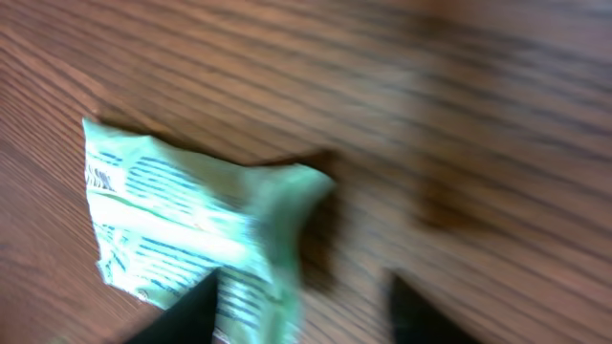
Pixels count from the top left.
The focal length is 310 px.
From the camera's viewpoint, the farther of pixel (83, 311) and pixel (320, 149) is pixel (83, 311).
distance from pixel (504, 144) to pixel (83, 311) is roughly 27.4 cm
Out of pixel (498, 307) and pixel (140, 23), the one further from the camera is pixel (140, 23).
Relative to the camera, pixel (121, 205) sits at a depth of 14.5 cm.
